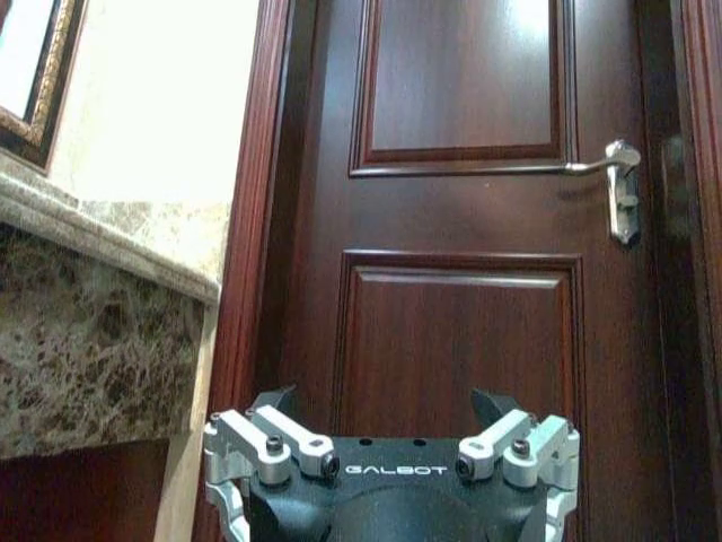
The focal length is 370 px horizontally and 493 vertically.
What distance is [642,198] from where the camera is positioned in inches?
25.00

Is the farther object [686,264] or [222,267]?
[222,267]

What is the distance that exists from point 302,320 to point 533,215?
1.534 ft

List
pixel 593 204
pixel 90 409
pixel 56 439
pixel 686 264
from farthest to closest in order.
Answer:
1. pixel 593 204
2. pixel 686 264
3. pixel 90 409
4. pixel 56 439

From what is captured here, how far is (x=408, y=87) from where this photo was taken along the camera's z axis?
78.7 centimetres

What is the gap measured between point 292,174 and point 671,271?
0.683 meters

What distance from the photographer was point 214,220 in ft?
2.293

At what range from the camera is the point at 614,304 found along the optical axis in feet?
2.046

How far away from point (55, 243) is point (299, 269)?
41.2cm

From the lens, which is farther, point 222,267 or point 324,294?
point 324,294

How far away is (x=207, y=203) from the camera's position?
710mm

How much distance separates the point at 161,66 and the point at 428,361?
2.466 ft

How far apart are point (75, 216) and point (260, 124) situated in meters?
0.372

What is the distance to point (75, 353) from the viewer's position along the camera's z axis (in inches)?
17.33

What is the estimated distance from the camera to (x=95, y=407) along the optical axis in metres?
0.466

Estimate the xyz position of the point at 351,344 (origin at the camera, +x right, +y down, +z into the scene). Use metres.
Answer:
(-0.028, 0.100, 0.721)

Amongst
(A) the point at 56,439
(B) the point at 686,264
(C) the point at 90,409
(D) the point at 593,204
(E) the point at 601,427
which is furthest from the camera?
(D) the point at 593,204

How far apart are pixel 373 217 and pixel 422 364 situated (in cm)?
24.0

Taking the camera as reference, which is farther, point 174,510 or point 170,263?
point 174,510

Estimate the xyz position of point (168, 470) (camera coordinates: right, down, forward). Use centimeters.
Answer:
(-34.2, 25.1, 63.5)

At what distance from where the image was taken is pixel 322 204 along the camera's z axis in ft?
2.564

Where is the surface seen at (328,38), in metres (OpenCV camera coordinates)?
(-0.087, -0.416, 0.855)

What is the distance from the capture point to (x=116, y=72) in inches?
33.08
